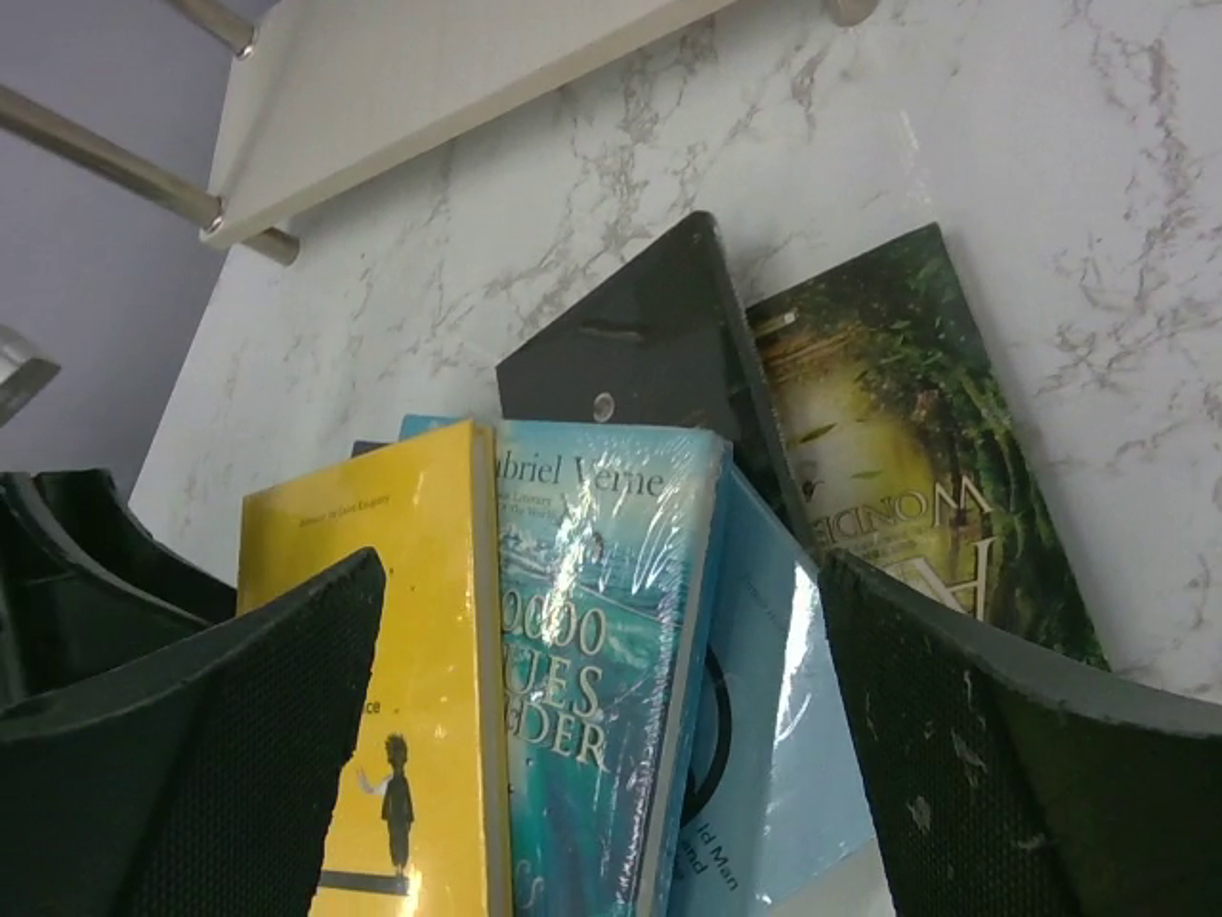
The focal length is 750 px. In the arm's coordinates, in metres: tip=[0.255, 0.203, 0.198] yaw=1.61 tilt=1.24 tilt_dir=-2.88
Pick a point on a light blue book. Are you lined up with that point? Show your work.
Light blue book: at (608, 507)
Where the gripper would land, going straight down: (861, 631)
Gap right in the image: about -0.051 m
Gap up in the image: about 0.036 m
Image right, in the arm's axes = (cos(yaw), sin(yaw)) = (cos(1.61), sin(1.61)) = (-0.039, 0.999)
Image up, in the arm's axes = (-sin(yaw), cos(yaw)) = (-0.999, -0.039)
Move = gap right * image right + gap up * image up = -0.051 * (-0.039, 0.999) + 0.036 * (-0.999, -0.039) = (-0.034, -0.052) m
Goal = tip + move = (0.255, 0.203) + (-0.034, -0.052) = (0.221, 0.151) m
Distance to move = sqrt((-0.034)^2 + (-0.052)^2) = 0.062 m
Lined up (within 0.02 m)? 0.062 >= 0.02, so no
